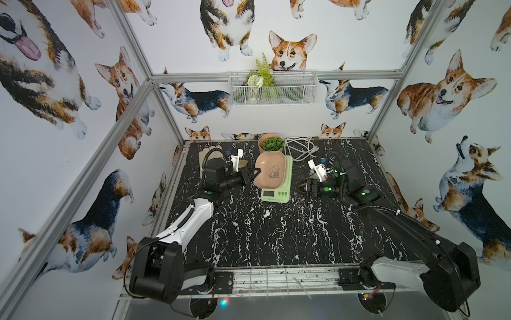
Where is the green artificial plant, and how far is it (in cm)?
(271, 144), 102.7 cm
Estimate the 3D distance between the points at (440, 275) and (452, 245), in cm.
7.0
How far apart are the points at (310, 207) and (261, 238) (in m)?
0.273
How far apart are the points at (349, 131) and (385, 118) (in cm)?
20.9
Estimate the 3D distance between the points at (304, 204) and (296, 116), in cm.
50.7
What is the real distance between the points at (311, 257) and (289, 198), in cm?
28.7
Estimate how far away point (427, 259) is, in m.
0.441
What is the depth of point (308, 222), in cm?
90.6
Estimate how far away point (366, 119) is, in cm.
117.0
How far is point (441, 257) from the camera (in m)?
0.414
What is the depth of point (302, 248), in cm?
83.4
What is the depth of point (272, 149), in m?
1.015
